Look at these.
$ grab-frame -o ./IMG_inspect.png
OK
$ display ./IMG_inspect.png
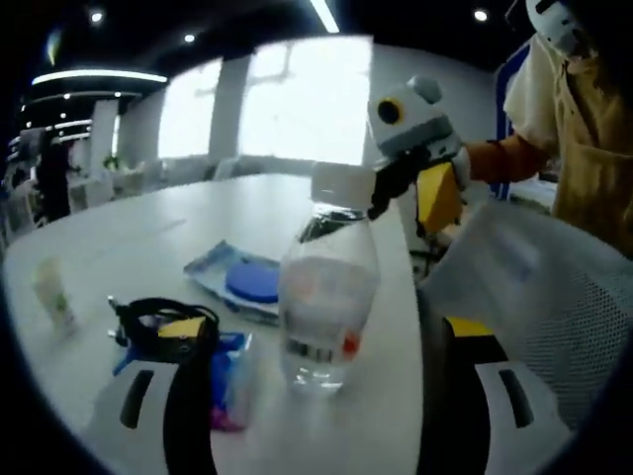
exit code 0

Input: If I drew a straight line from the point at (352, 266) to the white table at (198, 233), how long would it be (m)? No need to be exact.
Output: approximately 0.4 m
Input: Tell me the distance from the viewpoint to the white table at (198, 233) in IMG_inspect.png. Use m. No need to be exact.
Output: approximately 0.4 m
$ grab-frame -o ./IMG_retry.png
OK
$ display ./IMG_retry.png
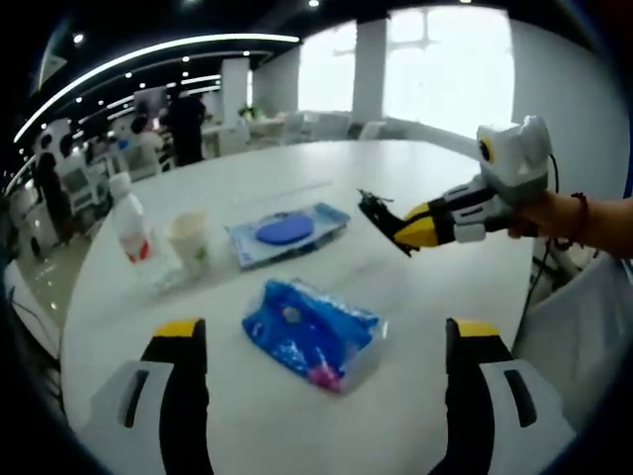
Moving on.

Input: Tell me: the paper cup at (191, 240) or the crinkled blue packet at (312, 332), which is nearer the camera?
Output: the crinkled blue packet
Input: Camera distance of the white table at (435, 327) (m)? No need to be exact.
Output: approximately 0.2 m
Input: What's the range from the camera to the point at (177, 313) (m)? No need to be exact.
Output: approximately 0.2 m
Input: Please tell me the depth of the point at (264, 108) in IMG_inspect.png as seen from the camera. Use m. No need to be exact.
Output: approximately 2.4 m
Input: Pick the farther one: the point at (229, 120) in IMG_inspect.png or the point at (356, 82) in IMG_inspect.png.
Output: the point at (229, 120) in IMG_inspect.png
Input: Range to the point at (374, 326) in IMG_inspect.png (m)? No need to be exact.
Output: approximately 0.2 m
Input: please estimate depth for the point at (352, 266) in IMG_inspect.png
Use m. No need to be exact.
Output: approximately 0.1 m
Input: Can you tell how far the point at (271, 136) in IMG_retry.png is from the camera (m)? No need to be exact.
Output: approximately 3.0 m
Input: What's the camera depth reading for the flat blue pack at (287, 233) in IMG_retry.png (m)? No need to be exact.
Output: approximately 0.4 m
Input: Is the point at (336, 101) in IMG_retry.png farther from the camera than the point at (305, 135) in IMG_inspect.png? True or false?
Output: true
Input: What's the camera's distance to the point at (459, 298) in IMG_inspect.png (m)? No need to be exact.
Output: approximately 0.2 m
